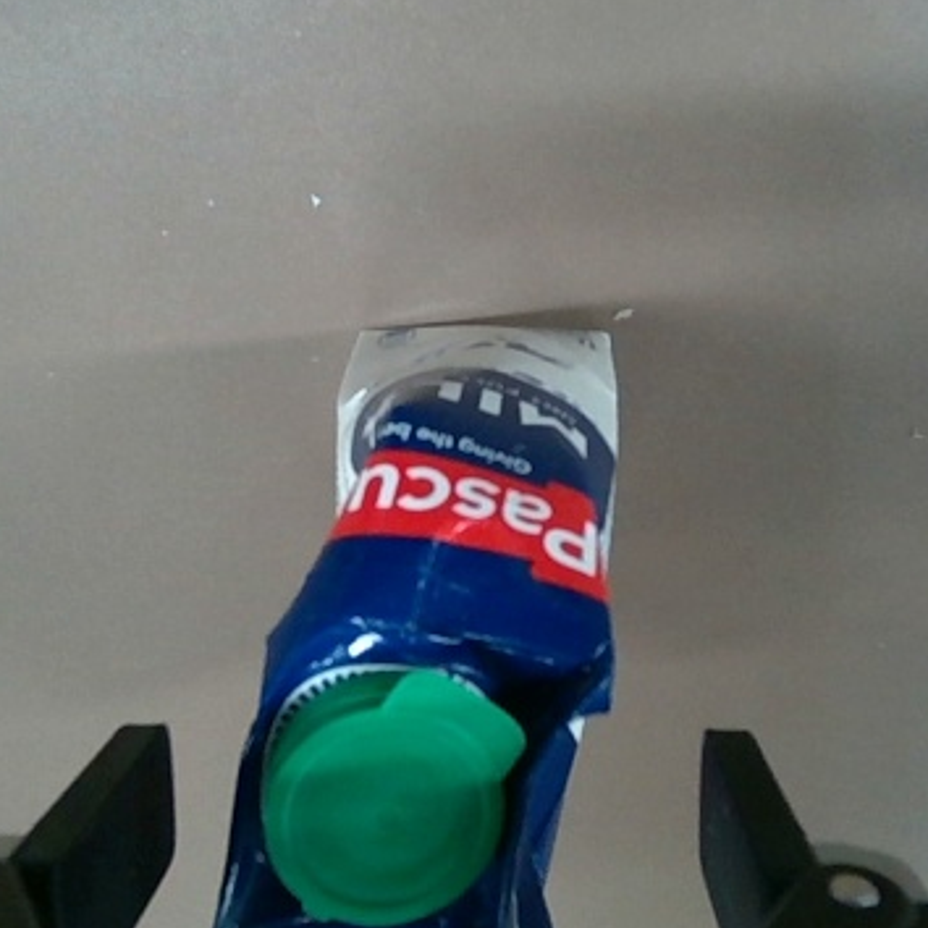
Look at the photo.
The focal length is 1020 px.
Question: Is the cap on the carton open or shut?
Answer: Shut

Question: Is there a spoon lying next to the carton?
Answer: No, there isn't.

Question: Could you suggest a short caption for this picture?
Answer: Blue carton between two black gripper fingers

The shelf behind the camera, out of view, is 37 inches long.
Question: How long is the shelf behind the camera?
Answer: The shelf behind the camera is 37 inches long.

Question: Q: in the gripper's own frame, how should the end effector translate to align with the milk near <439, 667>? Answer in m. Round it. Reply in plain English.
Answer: Aiming the tool tip at the milk near <439, 667> without moving forward requires 0.00m right and 0.03m up.

